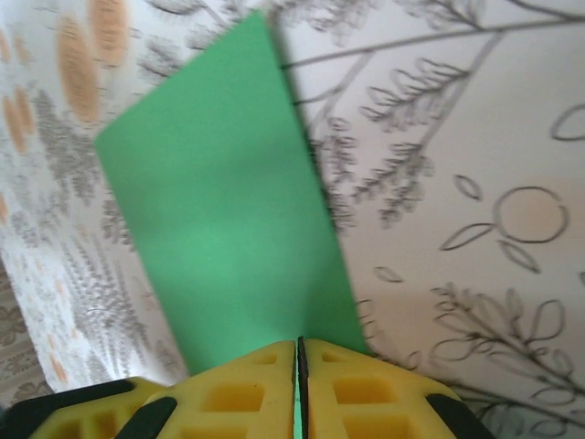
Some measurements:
Input: Determine whether the spot at pixel x=246, y=234 is positioned farther from the camera than the spot at pixel x=439, y=268.
Options: No | Yes
Output: Yes
Input: Work out which of the spot at pixel x=273, y=110 and the spot at pixel x=32, y=111 is closer to the camera.
Options: the spot at pixel x=273, y=110 | the spot at pixel x=32, y=111
Output: the spot at pixel x=273, y=110
Input: How far away from the viewer does the spot at pixel x=206, y=44 sit?
Options: 18.4 cm | 9.0 cm | 4.4 cm
Output: 9.0 cm
Input: What is the distance between the camera and the spot at pixel x=547, y=342?
Options: 5.5 cm | 3.5 cm
Output: 5.5 cm
Input: Depth reading at the spot at pixel x=275, y=193?
Options: 8.5 cm | 4.1 cm
Output: 8.5 cm
